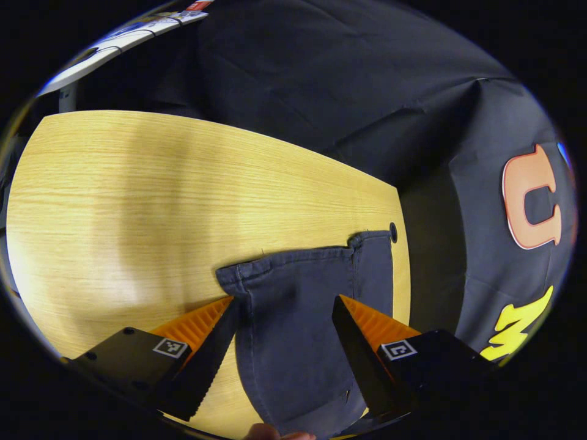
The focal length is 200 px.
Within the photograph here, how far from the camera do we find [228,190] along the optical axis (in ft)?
0.486

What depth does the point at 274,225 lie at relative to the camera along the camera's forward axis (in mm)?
173

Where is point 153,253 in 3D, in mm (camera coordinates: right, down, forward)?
(-90, 24, 100)

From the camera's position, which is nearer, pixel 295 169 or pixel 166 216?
pixel 166 216

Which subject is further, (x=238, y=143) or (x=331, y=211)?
(x=331, y=211)

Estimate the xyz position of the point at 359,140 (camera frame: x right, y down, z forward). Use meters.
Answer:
(0.209, -0.287, 0.554)

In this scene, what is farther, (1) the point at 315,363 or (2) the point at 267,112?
(2) the point at 267,112

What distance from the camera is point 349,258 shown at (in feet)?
0.791

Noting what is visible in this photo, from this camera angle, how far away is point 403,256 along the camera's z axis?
455mm

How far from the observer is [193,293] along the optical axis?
112 millimetres

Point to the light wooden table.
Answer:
[116,195]

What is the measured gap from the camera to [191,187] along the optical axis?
12.7 centimetres

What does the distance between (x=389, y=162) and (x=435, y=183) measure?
165mm

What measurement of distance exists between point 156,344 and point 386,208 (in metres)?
0.463

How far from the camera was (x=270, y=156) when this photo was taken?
18.8cm

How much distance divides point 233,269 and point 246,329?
0.187 feet

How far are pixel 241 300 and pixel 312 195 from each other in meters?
0.147

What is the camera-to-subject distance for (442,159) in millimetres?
396

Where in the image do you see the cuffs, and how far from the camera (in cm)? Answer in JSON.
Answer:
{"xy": [299, 275], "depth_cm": 17.8}
